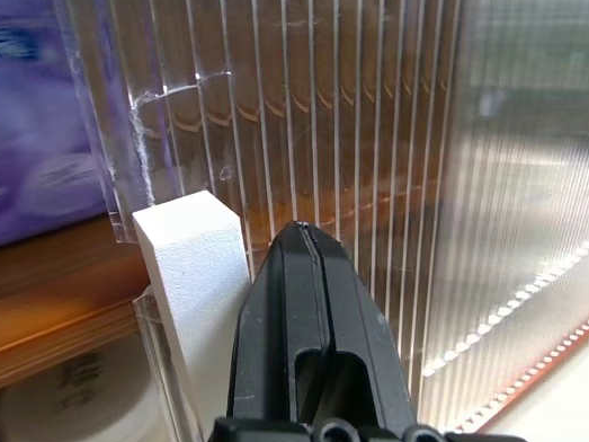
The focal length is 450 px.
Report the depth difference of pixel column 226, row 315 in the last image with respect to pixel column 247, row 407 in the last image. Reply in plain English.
The depth offset of pixel column 226, row 315 in the last image relative to pixel column 247, row 407 in the last image is 2.6 cm.
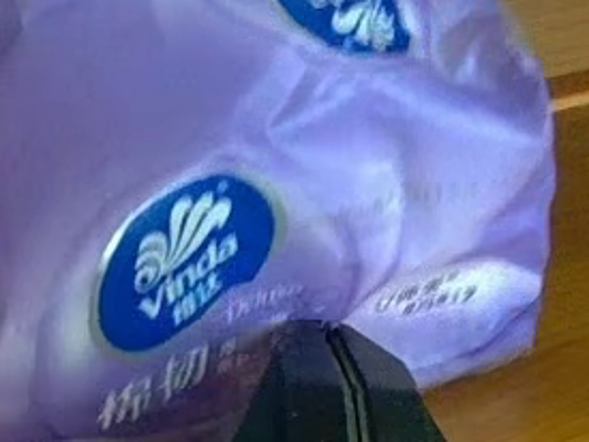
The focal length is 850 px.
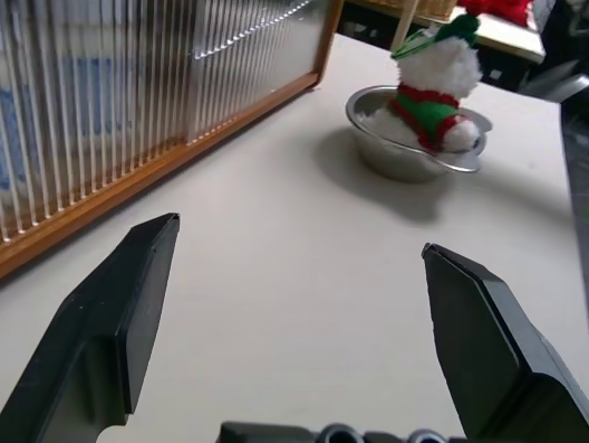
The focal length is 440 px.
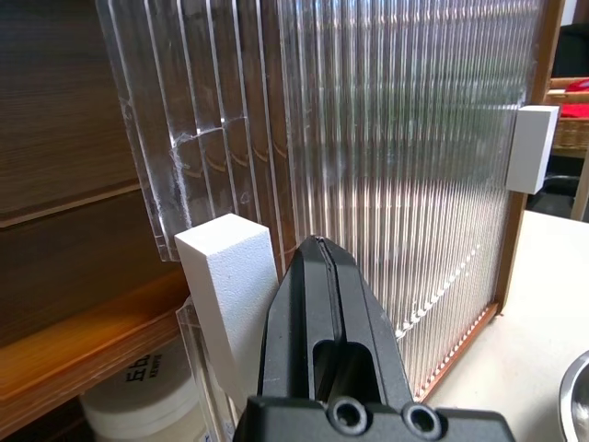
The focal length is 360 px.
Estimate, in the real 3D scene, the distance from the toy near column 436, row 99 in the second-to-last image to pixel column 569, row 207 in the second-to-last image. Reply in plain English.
The direct distance between the toy near column 436, row 99 in the second-to-last image and pixel column 569, row 207 in the second-to-last image works out to 16.5 cm.
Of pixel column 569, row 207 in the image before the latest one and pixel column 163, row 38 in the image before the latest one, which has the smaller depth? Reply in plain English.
From the camera's viewpoint, the closer of pixel column 569, row 207 in the image before the latest one and pixel column 163, row 38 in the image before the latest one is pixel column 163, row 38 in the image before the latest one.
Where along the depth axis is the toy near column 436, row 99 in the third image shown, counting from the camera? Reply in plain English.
The z-distance from the camera to the toy near column 436, row 99 in the third image shown is 38.8 cm.
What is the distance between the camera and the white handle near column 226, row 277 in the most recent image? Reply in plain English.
The white handle near column 226, row 277 in the most recent image appears at a camera distance of 8.4 cm.
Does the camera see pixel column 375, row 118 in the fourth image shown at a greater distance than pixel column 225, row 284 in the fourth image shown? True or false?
true
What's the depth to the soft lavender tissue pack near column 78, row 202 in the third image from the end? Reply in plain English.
The soft lavender tissue pack near column 78, row 202 in the third image from the end sits 9.6 cm from the camera.
